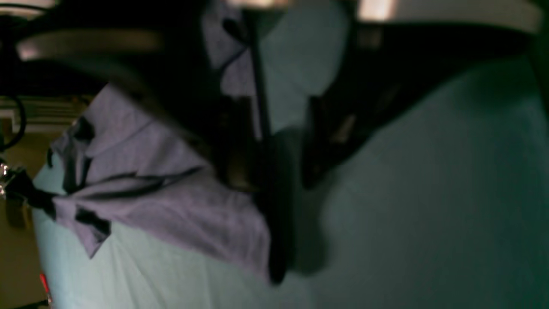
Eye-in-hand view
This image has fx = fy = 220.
How far away from the viewer does pixel (523, 191) sit (inches)? Use a full sentence. Seen from the camera, pixel (523, 191) lies at a depth of 4.0 inches.
What's the depth to pixel (481, 174) (inches)? Use a full sentence. The depth of pixel (481, 174) is 4.4 inches.
Camera-wise, pixel (451, 100) or pixel (282, 57), which is closer? Use a full sentence. Measured from the camera, the closer of pixel (451, 100) and pixel (282, 57) is pixel (451, 100).
How much is the distance from pixel (348, 230) to pixel (469, 244) (inches)? Use a full sentence. From pixel (348, 230) to pixel (469, 244) it is 2.4 inches.
Find the distance between pixel (341, 163) and the camera. Answer in inches. Use a full sentence. Pixel (341, 163) appears at a camera distance of 6.0 inches.
How far back from the lens is pixel (469, 244) (inches)? Use a full sentence. From the lens, pixel (469, 244) is about 4.6 inches away.
